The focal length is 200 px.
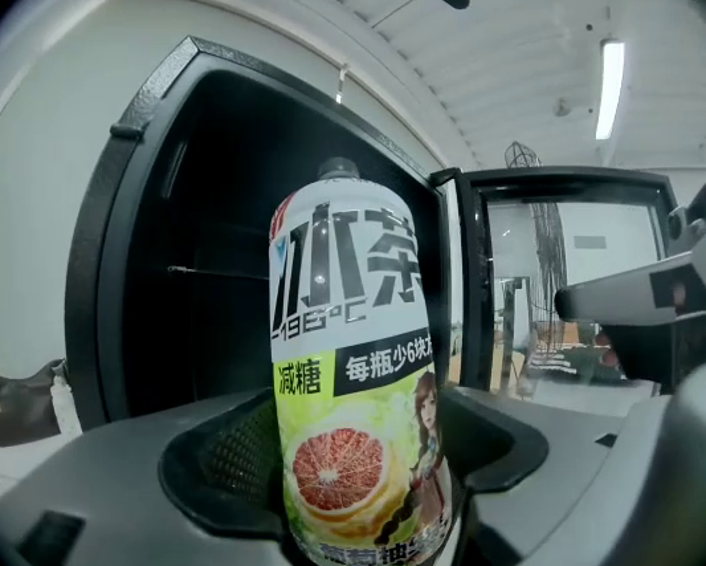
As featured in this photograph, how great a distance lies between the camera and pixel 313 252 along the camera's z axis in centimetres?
7.0

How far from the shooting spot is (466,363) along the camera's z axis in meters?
0.236

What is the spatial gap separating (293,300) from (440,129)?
8.710 ft

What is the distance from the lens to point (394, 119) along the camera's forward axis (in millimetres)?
1583

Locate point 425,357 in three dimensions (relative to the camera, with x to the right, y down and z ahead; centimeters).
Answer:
(2.6, 2.7, 6.7)

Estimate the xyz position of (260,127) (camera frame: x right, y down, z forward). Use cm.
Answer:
(-8.5, -14.0, 14.8)

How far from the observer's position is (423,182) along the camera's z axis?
0.266m

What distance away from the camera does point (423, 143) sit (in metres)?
1.930

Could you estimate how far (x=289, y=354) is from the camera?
64 millimetres

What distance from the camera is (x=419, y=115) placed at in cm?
164.3

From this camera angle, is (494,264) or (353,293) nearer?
(353,293)

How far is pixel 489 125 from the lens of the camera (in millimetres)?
1776

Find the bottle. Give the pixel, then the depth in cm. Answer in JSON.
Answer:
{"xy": [358, 402], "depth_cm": 5.4}

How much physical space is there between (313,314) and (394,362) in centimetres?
3.0

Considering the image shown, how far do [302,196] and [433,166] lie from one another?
2.585 m

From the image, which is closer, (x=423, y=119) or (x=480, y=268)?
(x=480, y=268)

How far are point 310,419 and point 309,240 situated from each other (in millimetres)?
61

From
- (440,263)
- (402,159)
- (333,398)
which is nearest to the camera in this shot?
(333,398)
